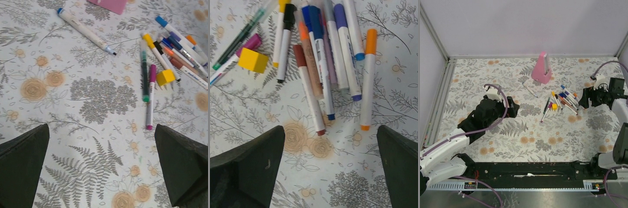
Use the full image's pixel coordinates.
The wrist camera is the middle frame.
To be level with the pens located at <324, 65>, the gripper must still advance 10 centimeters.
